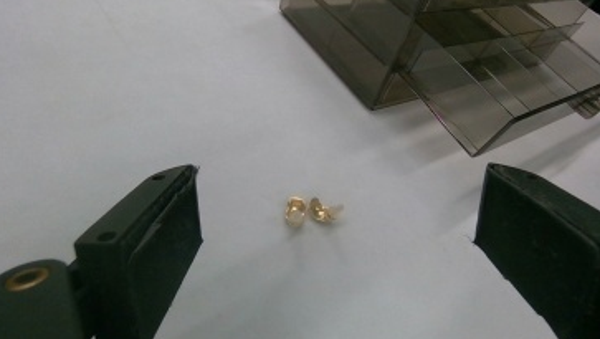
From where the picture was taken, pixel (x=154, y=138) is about 19.3 cm away.
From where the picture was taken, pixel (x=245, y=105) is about 22.4 cm away.
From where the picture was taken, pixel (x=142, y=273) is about 6.9 cm away.
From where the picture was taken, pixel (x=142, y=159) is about 18.2 cm away.
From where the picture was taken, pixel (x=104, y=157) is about 17.8 cm away.
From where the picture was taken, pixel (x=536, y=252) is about 7.7 cm away.
